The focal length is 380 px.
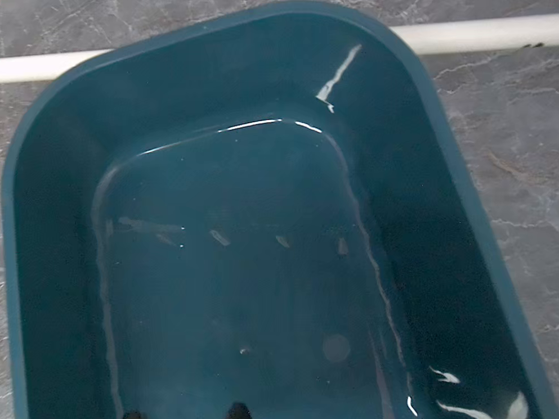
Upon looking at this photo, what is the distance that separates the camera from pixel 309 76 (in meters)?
0.19

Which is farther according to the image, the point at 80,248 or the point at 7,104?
the point at 7,104

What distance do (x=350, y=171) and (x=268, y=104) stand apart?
53 mm

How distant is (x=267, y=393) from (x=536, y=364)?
9.9 cm

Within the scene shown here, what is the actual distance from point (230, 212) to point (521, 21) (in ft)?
0.56

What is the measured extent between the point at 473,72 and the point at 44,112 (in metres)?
0.22

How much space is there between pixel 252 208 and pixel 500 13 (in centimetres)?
16.7

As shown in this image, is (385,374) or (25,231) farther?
(385,374)

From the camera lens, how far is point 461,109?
0.23m

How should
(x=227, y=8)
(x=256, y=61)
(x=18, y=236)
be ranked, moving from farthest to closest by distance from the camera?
(x=227, y=8) → (x=256, y=61) → (x=18, y=236)

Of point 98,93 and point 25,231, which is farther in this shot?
point 98,93

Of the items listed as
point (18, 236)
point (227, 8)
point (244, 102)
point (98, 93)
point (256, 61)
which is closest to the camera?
point (18, 236)

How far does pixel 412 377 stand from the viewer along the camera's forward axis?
0.616ft

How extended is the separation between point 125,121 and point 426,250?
14.4 cm

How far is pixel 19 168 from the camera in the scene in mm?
133

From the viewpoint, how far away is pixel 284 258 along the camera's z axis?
0.20 metres

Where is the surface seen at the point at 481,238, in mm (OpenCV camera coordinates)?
(60, 9, 141)

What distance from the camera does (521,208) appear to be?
0.724 ft

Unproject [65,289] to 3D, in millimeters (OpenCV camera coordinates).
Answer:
(-95, 33, 150)

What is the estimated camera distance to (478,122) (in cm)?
23.0

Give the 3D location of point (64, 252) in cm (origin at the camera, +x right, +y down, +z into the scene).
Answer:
(-9.9, 1.8, 15.6)

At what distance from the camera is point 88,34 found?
22.3 centimetres

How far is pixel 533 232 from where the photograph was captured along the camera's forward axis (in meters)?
0.22
